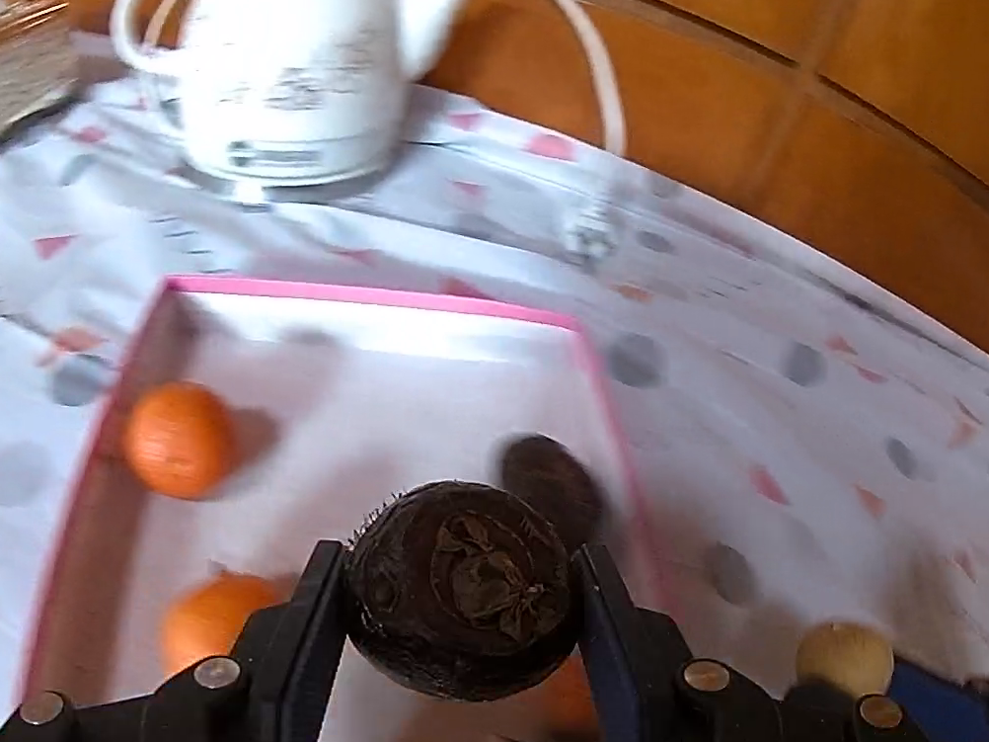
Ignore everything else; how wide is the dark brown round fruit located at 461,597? 0.042 meters
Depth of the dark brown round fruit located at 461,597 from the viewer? 0.100 meters
